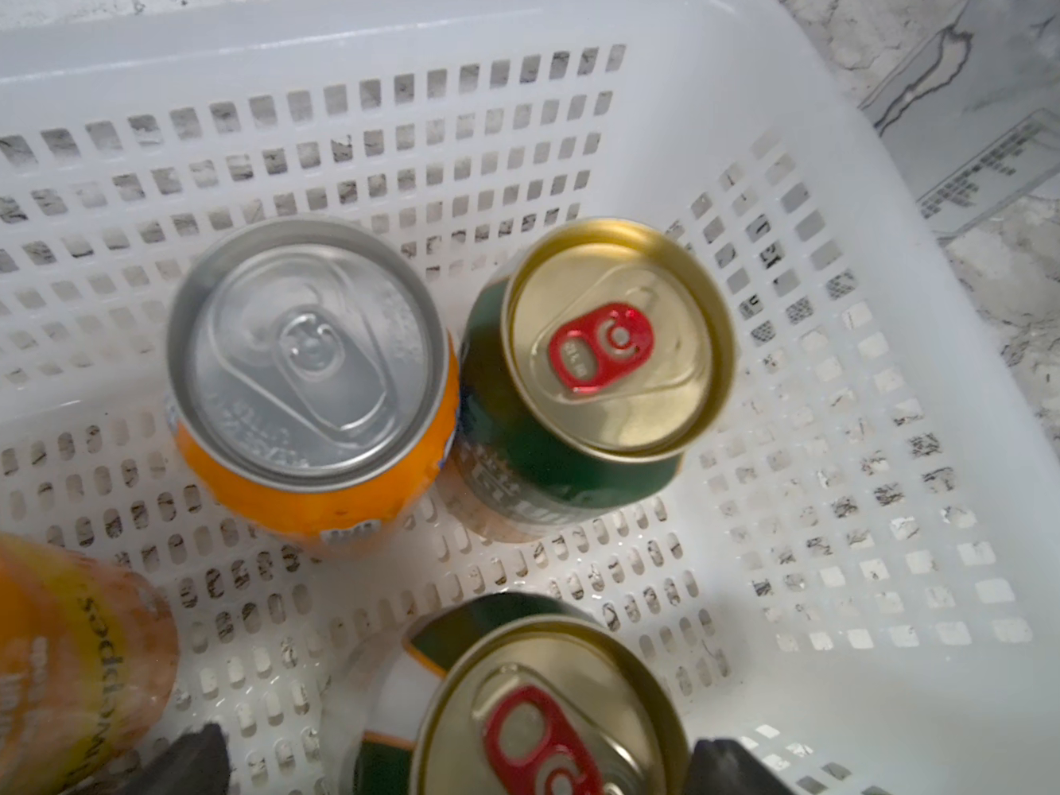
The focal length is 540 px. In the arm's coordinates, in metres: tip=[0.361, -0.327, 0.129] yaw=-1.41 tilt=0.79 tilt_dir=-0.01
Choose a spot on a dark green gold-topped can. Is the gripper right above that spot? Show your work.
Dark green gold-topped can: pixel (543, 792)
Going straight down, the gripper lands at: (455, 762)
Offset right in the picture ≈ 0.015 m
Offset up in the picture ≈ -0.005 m
Picture right, in the arm's axes = (cos(yaw), sin(yaw)) = (cos(-1.41), sin(-1.41)) = (0.160, -0.987)
Picture up, in the arm's axes = (-sin(yaw), cos(yaw)) = (0.987, 0.160)
Move = offset right × picture right + offset up × picture up = 0.015 × (0.160, -0.987) + (-0.005) × (0.987, 0.160) = (-0.003, -0.016) m
Goal = tip + move = (0.361, -0.327) + (-0.003, -0.016) = (0.358, -0.343) m
Length of the move = √((-0.003)² + (-0.016)²) = 0.016 m
Lined up (within 0.02 m)? 0.016 < 0.02, so yes
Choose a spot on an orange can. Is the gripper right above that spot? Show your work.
Orange can: pixel (312, 369)
Going straight down, the gripper lands at: (455, 762)
Offset right in the picture ≈ -0.029 m
Offset up in the picture ≈ 0.065 m
Picture right, in the arm's axes = (cos(yaw), sin(yaw)) = (cos(-1.41), sin(-1.41)) = (0.160, -0.987)
Picture up, in the arm's axes = (-sin(yaw), cos(yaw)) = (0.987, 0.160)
Move = offset right × picture right + offset up × picture up = -0.029 × (0.160, -0.987) + 0.065 × (0.987, 0.160) = (0.060, 0.039) m
Goal = tip + move = (0.361, -0.327) + (0.060, 0.039) = (0.421, -0.288) m
Length of the move = √(0.060² + 0.039²) = 0.072 m
Lined up (within 0.02 m)? 0.072 ≥ 0.02, so no
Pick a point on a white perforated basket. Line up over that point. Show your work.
White perforated basket: pixel (262, 46)
Going straight down, the gripper lands at: (455, 762)
Offset right in the picture ≈ -0.049 m
Offset up in the picture ≈ 0.158 m
Picture right, in the arm's axes = (cos(yaw), sin(yaw)) = (cos(-1.41), sin(-1.41)) = (0.160, -0.987)
Picture up, in the arm's axes = (-sin(yaw), cos(yaw)) = (0.987, 0.160)
Move = offset right × picture right + offset up × picture up = -0.049 × (0.160, -0.987) + 0.158 × (0.987, 0.160) = (0.148, 0.074) m
Goal = tip + move = (0.361, -0.327) + (0.148, 0.074) = (0.509, -0.253) m
Length of the move = √(0.148² + 0.074²) = 0.165 m
Lined up before the move (within 0.02 m)? 0.165 ≥ 0.02, so no
